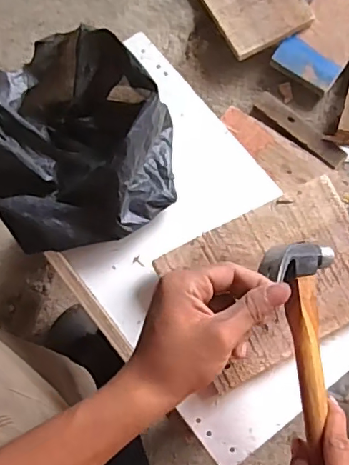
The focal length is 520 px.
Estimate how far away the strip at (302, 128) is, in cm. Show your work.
Edge pixels: (254, 100), (344, 160)
Actual size: about 17.2 cm
Size in the image = sqrt((344 - 254)^2 + (160 - 100)^2) = 108 px
Distance = focal length * actual size / size in the image = 520 * 17.2 / 108 = 82.8 cm
